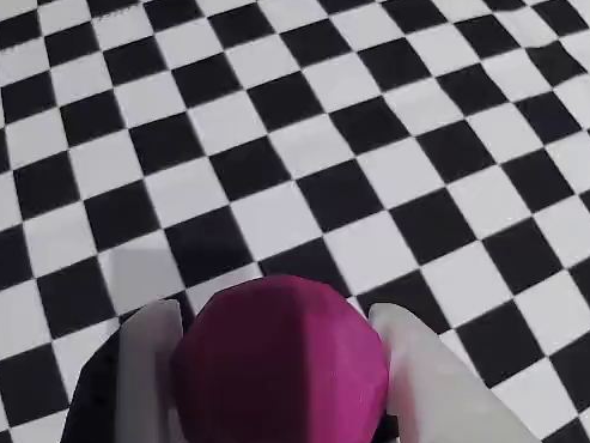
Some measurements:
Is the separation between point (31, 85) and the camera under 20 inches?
Yes.
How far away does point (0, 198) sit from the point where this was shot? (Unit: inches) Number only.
7.6
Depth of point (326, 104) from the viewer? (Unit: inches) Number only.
8.3
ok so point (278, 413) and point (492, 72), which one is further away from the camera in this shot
point (492, 72)
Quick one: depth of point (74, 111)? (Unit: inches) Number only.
8.3
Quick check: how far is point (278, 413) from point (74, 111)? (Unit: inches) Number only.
6.0
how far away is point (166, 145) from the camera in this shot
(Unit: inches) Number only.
8.0
